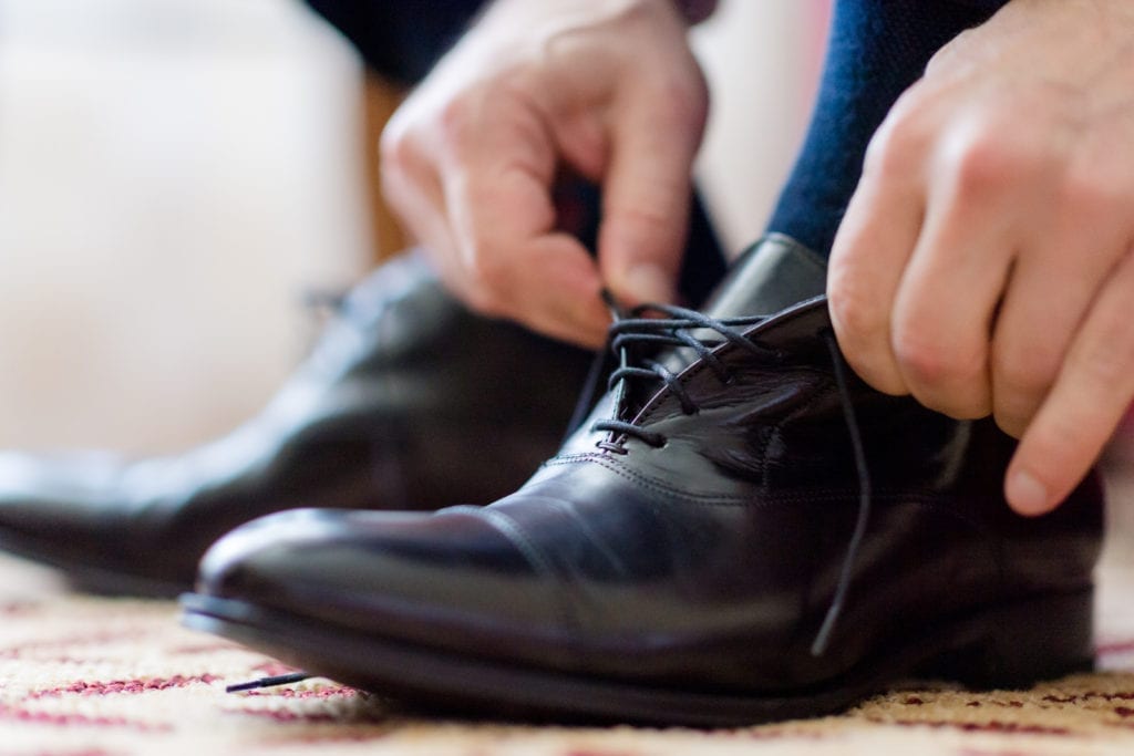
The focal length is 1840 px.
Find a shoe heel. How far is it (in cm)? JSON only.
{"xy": [1026, 645], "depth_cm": 59.3}
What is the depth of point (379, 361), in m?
0.828
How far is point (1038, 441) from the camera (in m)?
0.514
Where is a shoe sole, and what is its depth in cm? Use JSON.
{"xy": [604, 700], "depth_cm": 49.3}
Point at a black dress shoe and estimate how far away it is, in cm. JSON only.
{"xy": [693, 545], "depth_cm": 52.7}
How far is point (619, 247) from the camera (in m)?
0.684
